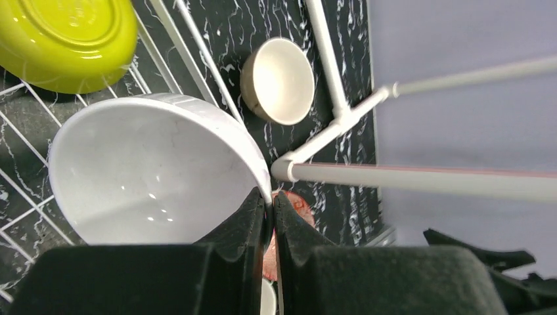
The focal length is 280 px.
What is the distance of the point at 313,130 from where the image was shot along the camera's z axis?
20.86 inches

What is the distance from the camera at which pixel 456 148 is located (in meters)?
0.602

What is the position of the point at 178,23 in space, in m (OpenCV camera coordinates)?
(-0.116, -0.168, 0.348)

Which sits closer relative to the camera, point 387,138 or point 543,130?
point 543,130

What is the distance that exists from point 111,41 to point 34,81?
6.7 centimetres

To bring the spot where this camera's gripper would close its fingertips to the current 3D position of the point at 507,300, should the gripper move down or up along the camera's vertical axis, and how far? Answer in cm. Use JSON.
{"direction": "down", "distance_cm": 12.5}

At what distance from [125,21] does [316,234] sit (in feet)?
0.765

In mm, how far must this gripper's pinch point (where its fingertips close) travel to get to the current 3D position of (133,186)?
86

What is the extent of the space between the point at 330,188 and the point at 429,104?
301 millimetres

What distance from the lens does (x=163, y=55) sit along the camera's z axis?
33.6 centimetres

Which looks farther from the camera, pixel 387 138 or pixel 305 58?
pixel 387 138

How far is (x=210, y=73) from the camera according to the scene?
38.0 centimetres

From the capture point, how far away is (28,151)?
0.257 metres

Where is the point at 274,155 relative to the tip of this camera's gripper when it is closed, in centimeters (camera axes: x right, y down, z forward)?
(0.5, -2.5, 31.6)

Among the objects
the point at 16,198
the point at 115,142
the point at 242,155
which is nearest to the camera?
the point at 242,155

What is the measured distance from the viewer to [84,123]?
0.125 meters

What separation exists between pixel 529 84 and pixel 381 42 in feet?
1.007

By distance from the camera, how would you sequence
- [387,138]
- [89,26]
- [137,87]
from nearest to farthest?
[89,26]
[137,87]
[387,138]

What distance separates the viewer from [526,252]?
34.3cm

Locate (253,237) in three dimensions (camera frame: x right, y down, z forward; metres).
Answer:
(-0.006, 0.023, 0.085)

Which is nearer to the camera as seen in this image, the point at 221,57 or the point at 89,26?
the point at 89,26

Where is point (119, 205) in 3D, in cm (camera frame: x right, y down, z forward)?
(-9.2, 2.7, 16.9)

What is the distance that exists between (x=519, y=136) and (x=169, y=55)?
61.8 centimetres

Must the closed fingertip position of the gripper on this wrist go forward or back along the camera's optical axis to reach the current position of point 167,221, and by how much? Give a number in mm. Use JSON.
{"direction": "forward", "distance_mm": 30}

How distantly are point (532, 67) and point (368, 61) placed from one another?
0.958 ft

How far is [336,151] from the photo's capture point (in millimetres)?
581

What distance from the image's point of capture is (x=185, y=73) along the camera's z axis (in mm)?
356
